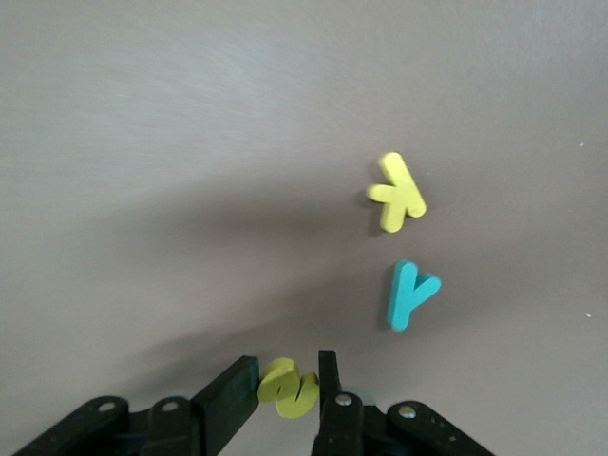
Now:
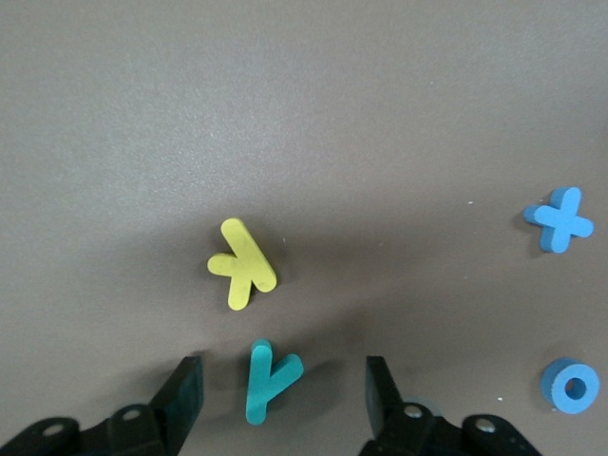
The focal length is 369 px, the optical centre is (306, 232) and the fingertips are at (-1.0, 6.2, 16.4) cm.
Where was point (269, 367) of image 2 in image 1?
[413, 282]
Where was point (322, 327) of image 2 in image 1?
[455, 250]
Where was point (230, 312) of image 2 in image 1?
[383, 234]
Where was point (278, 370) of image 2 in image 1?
[420, 285]
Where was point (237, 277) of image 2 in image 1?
[395, 204]
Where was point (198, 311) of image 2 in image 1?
[353, 233]
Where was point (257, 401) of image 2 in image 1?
[403, 309]
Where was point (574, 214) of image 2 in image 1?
out of view
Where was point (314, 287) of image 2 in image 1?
[451, 215]
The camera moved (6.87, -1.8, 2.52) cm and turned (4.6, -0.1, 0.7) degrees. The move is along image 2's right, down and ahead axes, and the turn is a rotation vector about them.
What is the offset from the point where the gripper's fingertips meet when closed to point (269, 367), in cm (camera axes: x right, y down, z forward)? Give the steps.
Match in image 1: (413, 282)
Lens distortion: small
Without the rotation = (413, 282) rotated by (-4.6, 0.1, -0.7) degrees = (416, 311)
Parallax in x = 416 - 269 = 147 px
Pixels from centre = 416 - 306 = 110 px
Depth = (focal length * move right - pixels from centre * move ahead) / parallax = (369 * 6.87 - 110 * 2.52) / 147 = (2535.03 - 277.2) / 147 = 2257.83 / 147 = 15.4 cm
Right of the camera = (x - centre x) * depth / focal length = (269 - 306) * 15.4 / 369 = -1.5 cm
Down from the camera = (y - centre y) * depth / focal length = (367 - 232) * 15.4 / 369 = 5.6 cm
Offset = (right, down, depth) - fingertips = (-1.5, 5.6, 15.4) - (-1.0, 6.2, 16.4) = (-0.5, -0.6, -1.0) cm
Would closing now pinch that exact spot? yes
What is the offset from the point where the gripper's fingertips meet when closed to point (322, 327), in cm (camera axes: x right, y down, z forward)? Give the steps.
Match in image 1: (455, 250)
Lens distortion: small
Without the rotation = (455, 250) rotated by (-4.6, 0.1, -0.7) degrees = (457, 278)
Parallax in x = 457 - 322 = 135 px
Pixels from centre = 457 - 306 = 151 px
Depth = (focal length * move right - pixels from centre * move ahead) / parallax = (369 * 6.87 - 151 * 2.52) / 135 = (2535.03 - 380.52) / 135 = 2154.51 / 135 = 16.0 cm
Right of the camera = (x - centre x) * depth / focal length = (322 - 306) * 16.0 / 369 = 0.7 cm
Down from the camera = (y - centre y) * depth / focal length = (327 - 232) * 16.0 / 369 = 4.1 cm
Offset = (right, down, depth) - fingertips = (0.7, 4.1, 16.0) - (-1.0, 6.2, 16.4) = (1.7, -2.1, -0.4) cm
Would closing now pinch that exact spot? no
